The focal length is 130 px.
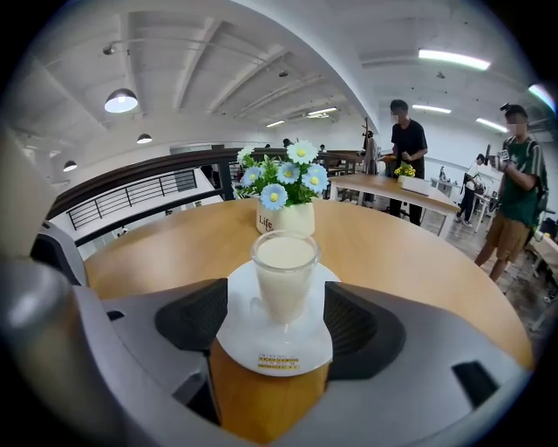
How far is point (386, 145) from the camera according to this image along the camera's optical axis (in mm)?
3669

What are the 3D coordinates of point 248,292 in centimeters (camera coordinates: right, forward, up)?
(-3.4, 14.6, -8.5)

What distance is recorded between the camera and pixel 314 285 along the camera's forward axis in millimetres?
145

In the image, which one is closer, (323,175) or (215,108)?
(323,175)

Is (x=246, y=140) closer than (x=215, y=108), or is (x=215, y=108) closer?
(x=215, y=108)

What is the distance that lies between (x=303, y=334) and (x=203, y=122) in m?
6.908

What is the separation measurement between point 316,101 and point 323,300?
5.889 metres

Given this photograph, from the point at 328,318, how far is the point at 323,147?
6328mm

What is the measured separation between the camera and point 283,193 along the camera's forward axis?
166mm

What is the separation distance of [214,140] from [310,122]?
438.0 centimetres

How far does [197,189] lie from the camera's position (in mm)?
4515

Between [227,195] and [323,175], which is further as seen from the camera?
[227,195]

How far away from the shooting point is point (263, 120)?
17.559ft

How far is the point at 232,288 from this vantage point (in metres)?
0.149

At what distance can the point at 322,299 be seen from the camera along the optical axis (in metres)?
0.128

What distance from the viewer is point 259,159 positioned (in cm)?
81.8

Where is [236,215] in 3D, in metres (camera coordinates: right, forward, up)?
(-0.123, 0.389, 0.018)

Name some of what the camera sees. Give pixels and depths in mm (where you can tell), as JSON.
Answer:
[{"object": "round white dish", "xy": [273, 351]}, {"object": "round tan wooden table", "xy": [397, 245], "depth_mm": 207}]
